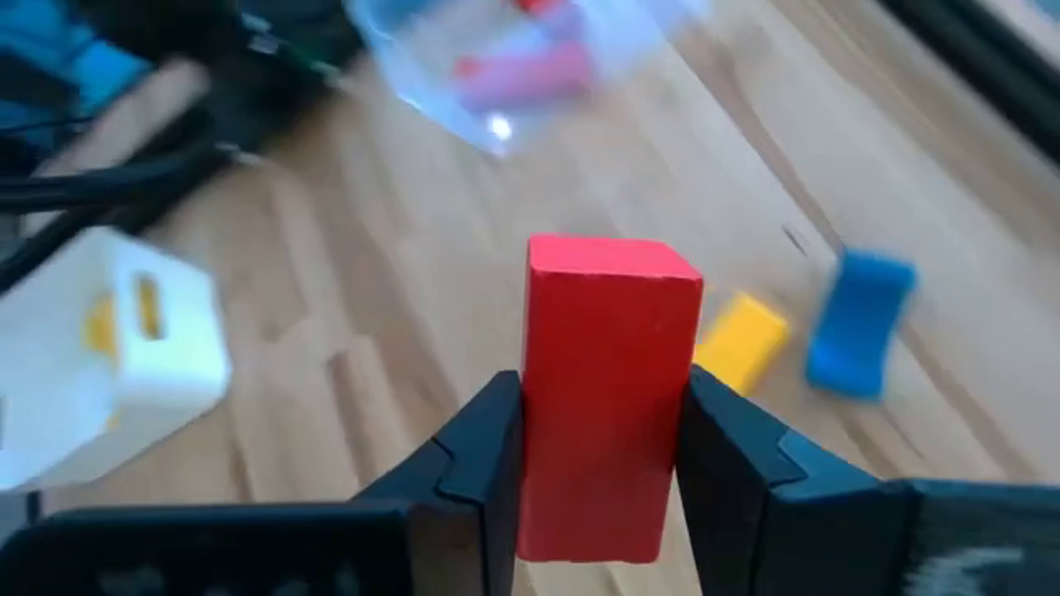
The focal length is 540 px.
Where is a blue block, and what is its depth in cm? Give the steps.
Location: (878, 278)
Endpoints: (838, 391), (880, 255)
Apparent size = sqrt((880 - 838)^2 + (391 - 255)^2) = 142 px
Real size: about 6.4 cm
Depth = focal length * real size / apparent size = 540 * 6.4 / 142 = 24.3 cm
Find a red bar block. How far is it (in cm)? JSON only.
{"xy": [613, 288], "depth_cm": 9.1}
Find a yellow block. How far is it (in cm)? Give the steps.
Location: (746, 340)
Endpoints: (713, 323), (769, 362)
Apparent size = sqrt((769 - 713)^2 + (362 - 323)^2) = 68 px
Real size: about 3.2 cm
Depth = focal length * real size / apparent size = 540 * 3.2 / 68 = 25.4 cm
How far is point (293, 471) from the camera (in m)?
0.37
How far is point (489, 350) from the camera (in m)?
0.33
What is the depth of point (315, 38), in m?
0.43
